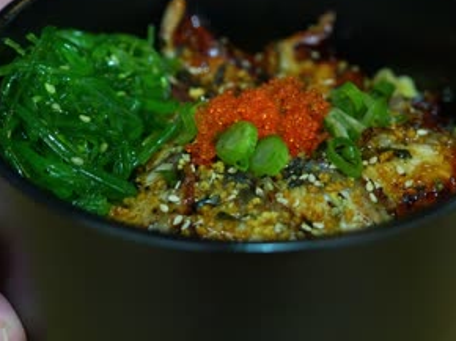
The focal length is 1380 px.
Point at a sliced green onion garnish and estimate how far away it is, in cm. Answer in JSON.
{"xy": [238, 145], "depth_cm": 37.9}
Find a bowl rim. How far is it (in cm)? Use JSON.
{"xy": [246, 247], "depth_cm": 32.1}
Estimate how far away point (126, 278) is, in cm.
33.3
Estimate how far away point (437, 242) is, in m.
0.34
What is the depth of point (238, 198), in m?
0.37
